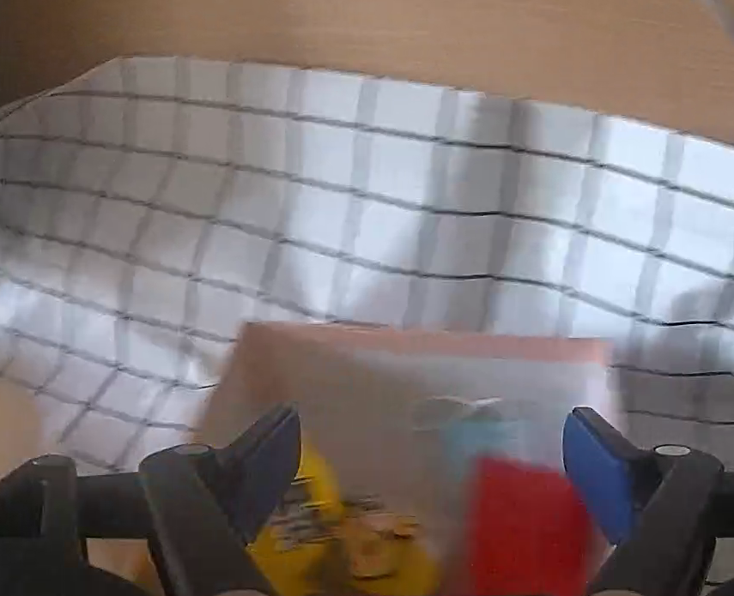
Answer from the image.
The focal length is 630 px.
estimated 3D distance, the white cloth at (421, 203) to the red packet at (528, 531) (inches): 7.1
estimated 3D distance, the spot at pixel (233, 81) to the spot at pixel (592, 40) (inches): 8.5
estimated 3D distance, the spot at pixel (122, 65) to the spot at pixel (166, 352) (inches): 7.8
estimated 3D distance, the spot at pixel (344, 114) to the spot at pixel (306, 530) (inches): 9.0
